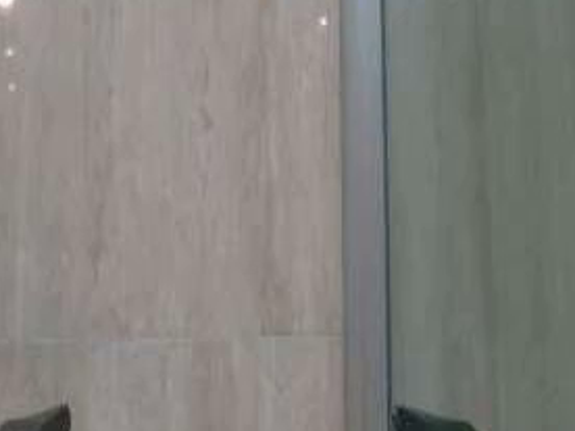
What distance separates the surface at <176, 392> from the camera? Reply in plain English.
Around 24.9 inches.
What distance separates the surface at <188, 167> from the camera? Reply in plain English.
Maybe 25.7 inches.
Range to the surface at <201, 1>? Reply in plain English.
Around 26.4 inches.
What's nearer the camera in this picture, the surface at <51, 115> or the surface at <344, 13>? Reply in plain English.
The surface at <51, 115> is nearer.
